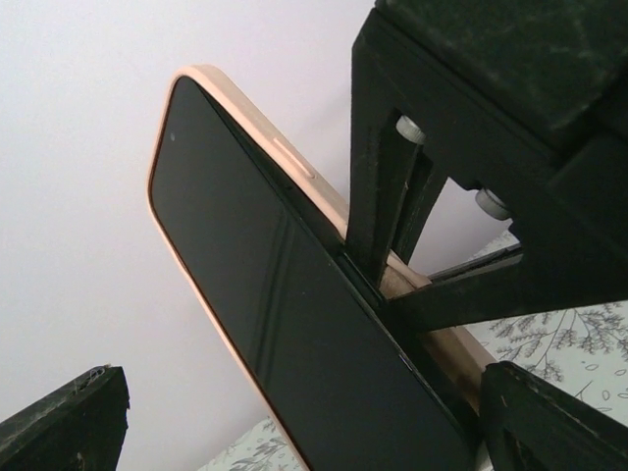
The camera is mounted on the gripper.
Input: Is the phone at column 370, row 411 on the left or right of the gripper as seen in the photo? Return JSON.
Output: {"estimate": "right"}
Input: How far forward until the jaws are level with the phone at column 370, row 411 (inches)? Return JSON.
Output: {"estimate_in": 0.5}
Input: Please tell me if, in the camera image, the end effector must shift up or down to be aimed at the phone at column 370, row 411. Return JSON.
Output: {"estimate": "down"}
